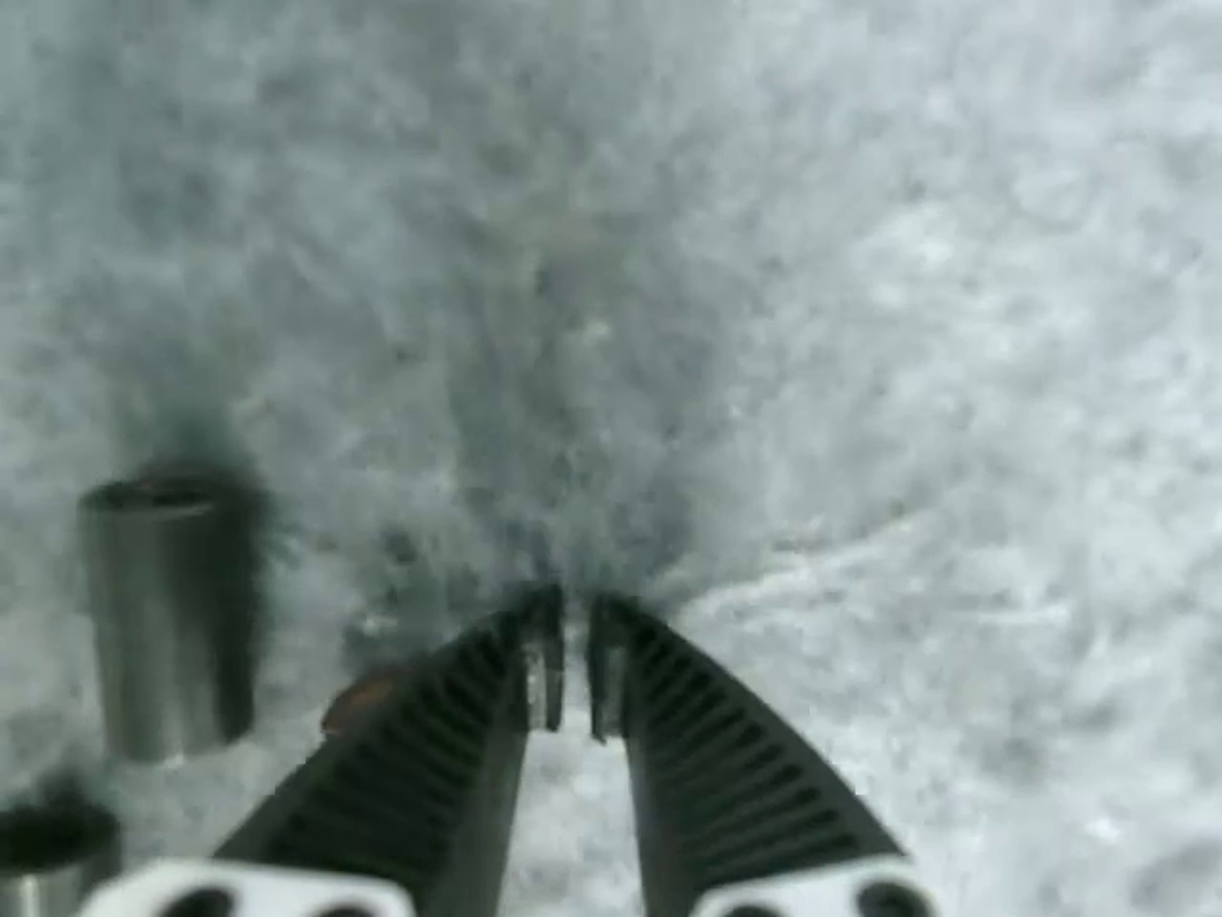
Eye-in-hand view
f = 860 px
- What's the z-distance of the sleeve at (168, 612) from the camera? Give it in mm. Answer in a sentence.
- The distance from the camera to the sleeve at (168, 612) is 109 mm.
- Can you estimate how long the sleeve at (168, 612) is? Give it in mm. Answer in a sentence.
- Lengthwise, the sleeve at (168, 612) comes in at around 38 mm.
